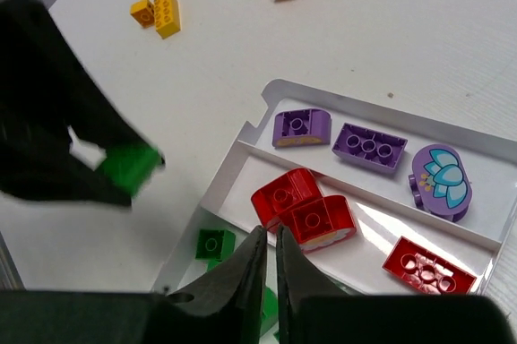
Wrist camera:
Q1. For a robot that picked up the purple lego at (305, 126), which way would it carry it to reach the yellow lego at (166, 6), left or right in the frame?
A1. left

Q2. In screen terms, is the yellow lego at (166, 6) up or down from the purple lego at (305, 126)?
A2. up

Q3. If the fingers spread to 2 centimetres, is the purple lego at (305, 126) too wide for them?
A3. yes

